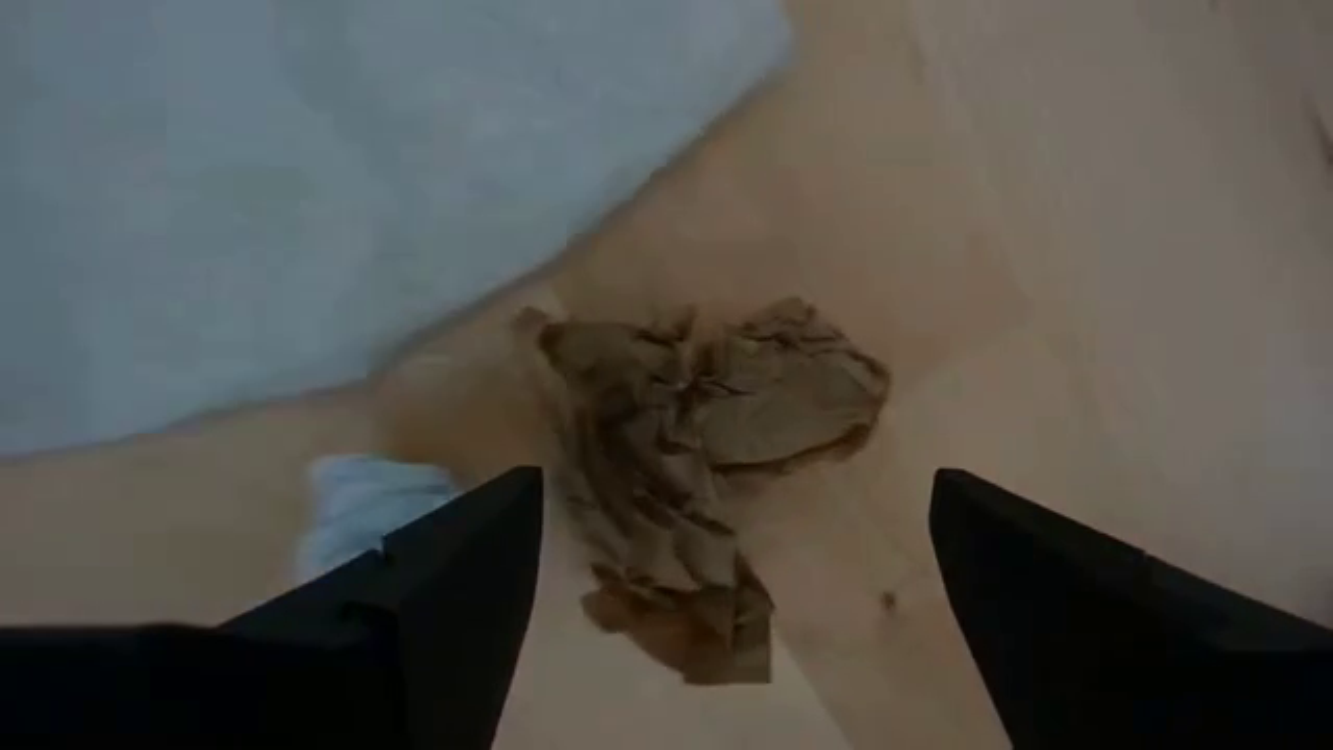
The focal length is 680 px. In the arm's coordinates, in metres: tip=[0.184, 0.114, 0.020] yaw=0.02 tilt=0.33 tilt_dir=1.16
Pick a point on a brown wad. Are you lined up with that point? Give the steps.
Brown wad: at (698, 446)
Spot straight below the gripper: (718, 474)
Gap right in the image ~ -0.004 m
Gap up in the image ~ 0.006 m
Image right, in the arm's axes = (cos(yaw), sin(yaw)) = (cos(0.02), sin(0.02)) = (1.000, 0.020)
Image up, in the arm's axes = (-sin(yaw), cos(yaw)) = (-0.020, 1.000)
Move = gap right * image right + gap up * image up = -0.004 * (1.000, 0.020) + 0.006 * (-0.020, 1.000) = (-0.004, 0.006) m
Target = tip + move = (0.184, 0.114) + (-0.004, 0.006) = (0.180, 0.120) m
Length of the move = sqrt((-0.004)**2 + 0.006**2) = 0.007 m
Lined up (within 0.02 m)? 0.007 < 0.02, so yes
